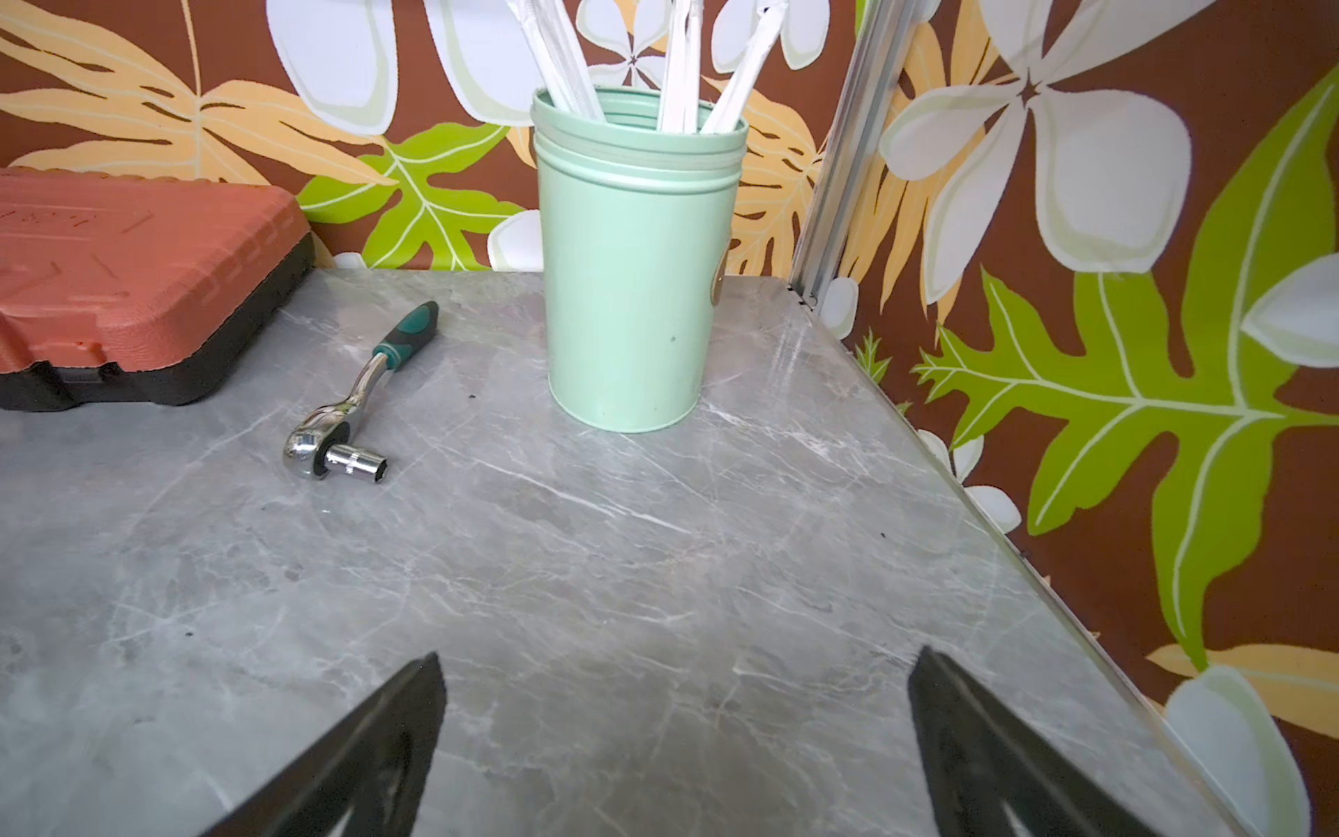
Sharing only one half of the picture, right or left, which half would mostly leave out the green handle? right
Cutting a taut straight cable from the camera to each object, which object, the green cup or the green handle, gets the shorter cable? the green cup
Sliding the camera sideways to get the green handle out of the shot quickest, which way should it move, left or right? right
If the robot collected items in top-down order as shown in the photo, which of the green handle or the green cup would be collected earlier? the green cup
